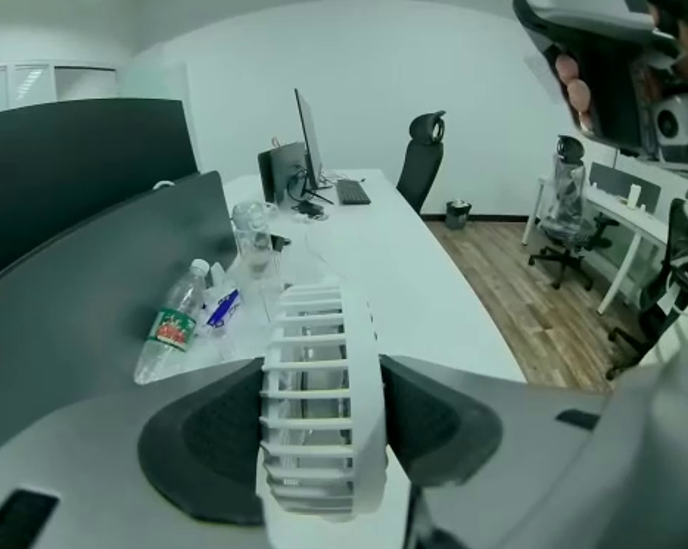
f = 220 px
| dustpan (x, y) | Not found. |
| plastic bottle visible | Yes. |
